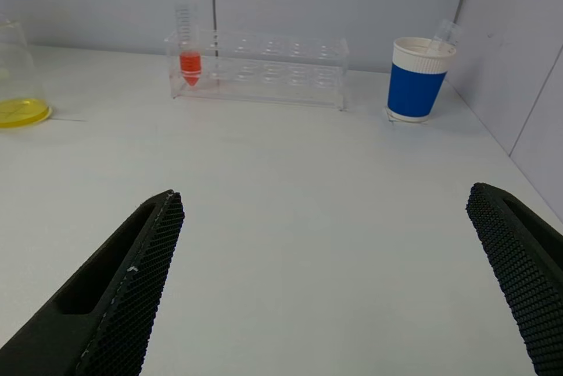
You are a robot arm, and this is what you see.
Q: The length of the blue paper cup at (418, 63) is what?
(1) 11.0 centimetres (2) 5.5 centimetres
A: (1) 11.0 centimetres
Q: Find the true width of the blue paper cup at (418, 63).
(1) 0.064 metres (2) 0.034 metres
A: (1) 0.064 metres
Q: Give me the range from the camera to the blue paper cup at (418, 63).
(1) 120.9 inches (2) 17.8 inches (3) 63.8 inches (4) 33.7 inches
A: (2) 17.8 inches
